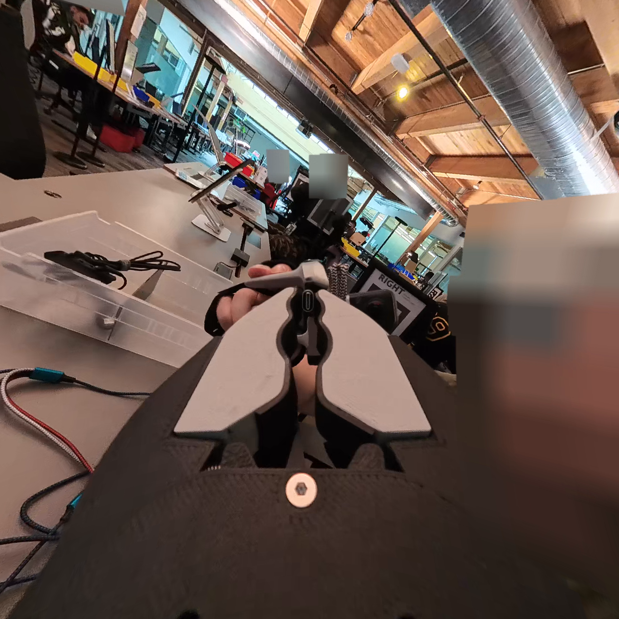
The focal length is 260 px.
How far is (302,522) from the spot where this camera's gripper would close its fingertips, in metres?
0.109

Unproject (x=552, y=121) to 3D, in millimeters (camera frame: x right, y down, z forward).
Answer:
(2018, -1560, 2157)

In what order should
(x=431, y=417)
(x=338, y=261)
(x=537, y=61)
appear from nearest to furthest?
(x=431, y=417) → (x=537, y=61) → (x=338, y=261)

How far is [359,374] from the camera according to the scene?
79 millimetres

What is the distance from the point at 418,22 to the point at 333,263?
3144mm

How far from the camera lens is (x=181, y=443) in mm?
62

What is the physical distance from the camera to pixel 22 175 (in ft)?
2.726

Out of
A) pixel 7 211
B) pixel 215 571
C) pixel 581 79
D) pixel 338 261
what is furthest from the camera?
pixel 338 261

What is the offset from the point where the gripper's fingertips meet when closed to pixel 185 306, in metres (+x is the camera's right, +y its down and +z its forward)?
(-0.276, 0.002, 0.434)

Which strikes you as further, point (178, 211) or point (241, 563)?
point (178, 211)

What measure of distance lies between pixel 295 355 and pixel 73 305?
349 mm

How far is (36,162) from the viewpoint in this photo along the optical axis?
0.873 m

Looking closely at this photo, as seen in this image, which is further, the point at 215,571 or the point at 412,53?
the point at 412,53

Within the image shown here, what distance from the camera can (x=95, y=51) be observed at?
11.081 ft

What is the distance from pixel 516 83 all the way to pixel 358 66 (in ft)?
13.590

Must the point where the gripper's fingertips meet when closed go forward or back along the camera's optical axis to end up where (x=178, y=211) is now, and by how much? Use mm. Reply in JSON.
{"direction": "forward", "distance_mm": 1021}

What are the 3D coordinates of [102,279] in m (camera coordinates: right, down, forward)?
(-0.307, -0.045, 0.384)

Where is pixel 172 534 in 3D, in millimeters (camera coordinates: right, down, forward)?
(-23, 38, 44)

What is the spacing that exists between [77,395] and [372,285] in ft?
2.521

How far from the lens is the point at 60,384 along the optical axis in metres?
0.315

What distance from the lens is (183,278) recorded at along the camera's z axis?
0.556 m

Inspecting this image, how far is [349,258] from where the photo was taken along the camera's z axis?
5000 millimetres

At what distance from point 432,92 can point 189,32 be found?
4.600 meters

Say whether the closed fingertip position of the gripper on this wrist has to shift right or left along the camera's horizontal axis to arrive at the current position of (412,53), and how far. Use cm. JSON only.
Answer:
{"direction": "right", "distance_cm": 127.2}

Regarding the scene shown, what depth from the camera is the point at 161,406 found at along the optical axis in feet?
0.230

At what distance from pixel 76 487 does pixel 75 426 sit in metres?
0.066

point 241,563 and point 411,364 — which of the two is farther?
point 411,364
